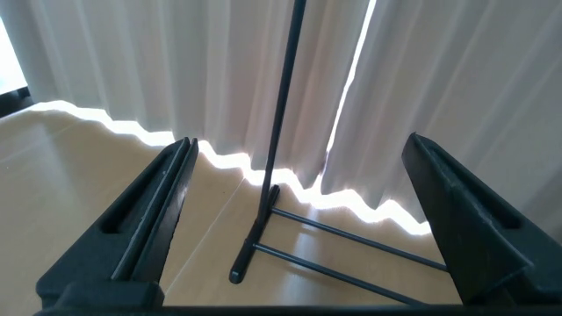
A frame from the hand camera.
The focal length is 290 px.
I need to know which is nearer the camera, the spot at pixel [220, 151] or the spot at pixel [279, 104]. Return JSON.
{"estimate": "spot at pixel [279, 104]"}
distance from camera to the spot at pixel [88, 217]? Give it in mm. Return JSON.
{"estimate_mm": 869}
Estimate the distance from the camera to the spot at pixel [244, 118]. Give it in mm. Return JSON.
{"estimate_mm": 1037}
How far does the spot at pixel [292, 119] lie from the point of view of this shot? Give it in mm. Return JSON.
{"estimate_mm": 976}
Less than 300 mm between the lens and the spot at pixel [537, 125]? Return JSON.
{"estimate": false}
How far is the spot at pixel [39, 232] from where the picture was taken? Give it in mm. Return JSON.
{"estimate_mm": 806}
